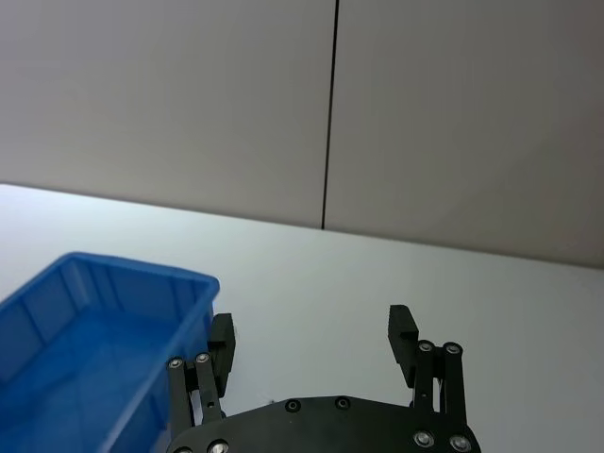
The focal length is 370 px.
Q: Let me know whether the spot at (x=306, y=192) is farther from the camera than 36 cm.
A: yes
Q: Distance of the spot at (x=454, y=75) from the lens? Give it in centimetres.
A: The camera is 43.6 cm from the spot at (x=454, y=75).
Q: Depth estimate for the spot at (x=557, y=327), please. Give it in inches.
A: 16.4 in.
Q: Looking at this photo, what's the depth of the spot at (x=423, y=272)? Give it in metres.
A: The spot at (x=423, y=272) sits about 0.494 m away.
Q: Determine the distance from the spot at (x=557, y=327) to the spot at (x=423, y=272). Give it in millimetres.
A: Roughly 158 mm.
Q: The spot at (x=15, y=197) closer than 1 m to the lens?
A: yes
